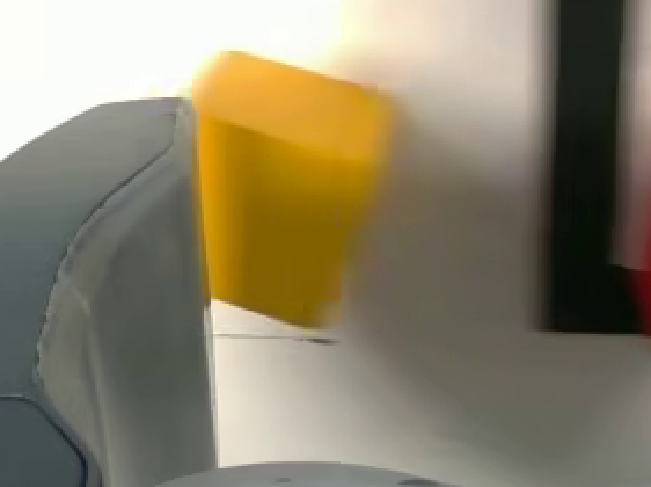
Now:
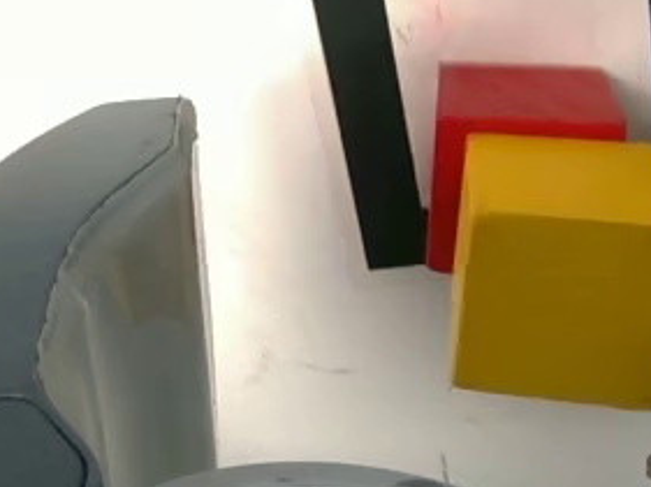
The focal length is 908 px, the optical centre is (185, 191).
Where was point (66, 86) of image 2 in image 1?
[198, 70]
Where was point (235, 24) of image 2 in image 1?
[436, 20]
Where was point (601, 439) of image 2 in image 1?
out of view
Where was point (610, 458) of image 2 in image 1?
out of view
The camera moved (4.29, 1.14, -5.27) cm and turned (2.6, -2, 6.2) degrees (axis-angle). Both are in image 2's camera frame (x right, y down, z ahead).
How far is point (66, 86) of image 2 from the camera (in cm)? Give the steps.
In image 1: (198, 70)
Lens distortion: small
Without the rotation = (198, 70) rotated by (-2.6, 2, -6.2) degrees = (219, 109)
Disparity in x = 219 − 66 = 153 px
Pixels from centre = 219 − 185 = 34 px
Depth = (focal length × move right − pixels from centre × move ahead) / disparity = (908 × 4.29 − 34 × (-5.27)) / 153 = (3895.32 − (-179.18)) / 153 = 4074.5 / 153 = 26.6 cm
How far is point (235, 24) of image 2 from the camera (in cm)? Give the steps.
In image 1: (436, 20)
Lens distortion: small
Without the rotation = (436, 20) rotated by (-2.6, 2, -6.2) degrees = (450, 33)
Disparity in x = 450 − 235 = 215 px
Pixels from centre = 450 − 185 = 265 px
Depth = (focal length × move right − pixels from centre × move ahead) / disparity = (908 × 4.29 − 265 × (-5.27)) / 215 = (3895.32 − (-1396.55)) / 215 = 5291.87 / 215 = 24.6 cm
